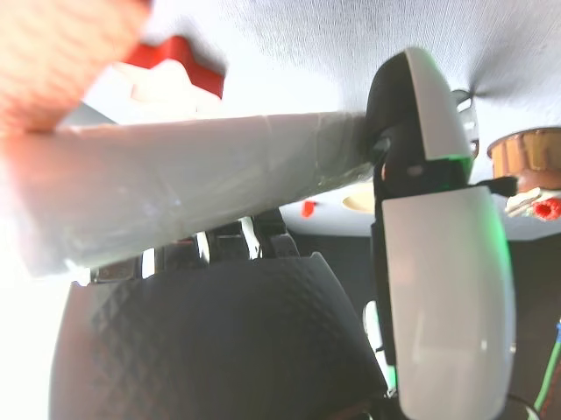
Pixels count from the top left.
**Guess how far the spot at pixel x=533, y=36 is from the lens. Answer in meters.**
roughly 0.132 meters

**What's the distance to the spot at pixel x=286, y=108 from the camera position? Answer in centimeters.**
roughly 22.3 centimeters

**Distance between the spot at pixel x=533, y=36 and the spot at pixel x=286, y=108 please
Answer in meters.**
roughly 0.155 meters

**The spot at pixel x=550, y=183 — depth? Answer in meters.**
roughly 0.204 meters

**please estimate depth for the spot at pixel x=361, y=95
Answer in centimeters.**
roughly 19.9 centimeters

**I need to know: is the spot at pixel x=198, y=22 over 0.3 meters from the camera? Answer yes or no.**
no

